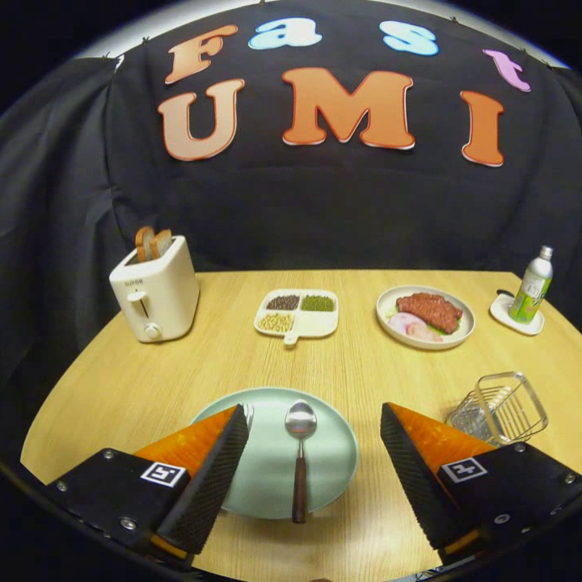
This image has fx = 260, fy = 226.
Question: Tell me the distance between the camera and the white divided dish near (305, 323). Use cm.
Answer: 47.4 cm.

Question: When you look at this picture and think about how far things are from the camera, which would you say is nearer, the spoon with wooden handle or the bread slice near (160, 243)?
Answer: The spoon with wooden handle.

